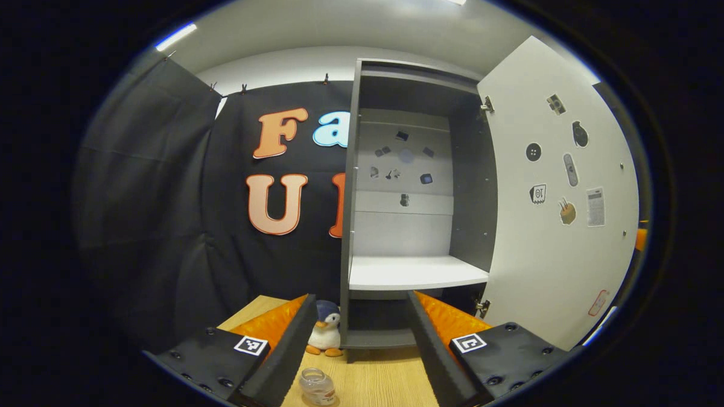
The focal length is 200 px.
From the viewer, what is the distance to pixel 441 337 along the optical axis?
7.1 centimetres

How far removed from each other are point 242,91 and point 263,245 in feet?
2.75

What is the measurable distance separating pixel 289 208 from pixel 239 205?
9.19 inches

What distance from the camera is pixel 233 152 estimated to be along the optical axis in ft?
2.26

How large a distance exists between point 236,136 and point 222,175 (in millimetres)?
204

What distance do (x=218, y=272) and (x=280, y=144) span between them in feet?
2.36

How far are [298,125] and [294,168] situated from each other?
0.22m

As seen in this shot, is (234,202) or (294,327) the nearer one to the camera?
(294,327)

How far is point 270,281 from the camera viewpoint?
72.9 centimetres

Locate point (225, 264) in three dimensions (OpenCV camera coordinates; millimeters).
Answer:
(-609, 302, 676)

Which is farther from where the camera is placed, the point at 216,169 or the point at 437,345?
the point at 216,169

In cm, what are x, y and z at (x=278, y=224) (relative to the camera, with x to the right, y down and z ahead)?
(-34.1, 9.3, 74.3)

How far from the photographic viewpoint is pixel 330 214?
0.76m

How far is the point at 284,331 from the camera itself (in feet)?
0.25

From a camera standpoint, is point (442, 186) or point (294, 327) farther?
point (442, 186)

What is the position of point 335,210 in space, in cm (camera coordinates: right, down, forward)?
(-10.3, 3.2, 75.8)

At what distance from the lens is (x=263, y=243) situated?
2.393ft

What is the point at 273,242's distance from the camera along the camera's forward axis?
73.6cm

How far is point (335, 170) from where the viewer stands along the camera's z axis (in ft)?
2.48

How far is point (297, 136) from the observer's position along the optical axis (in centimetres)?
74.8

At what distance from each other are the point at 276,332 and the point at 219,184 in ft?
2.75
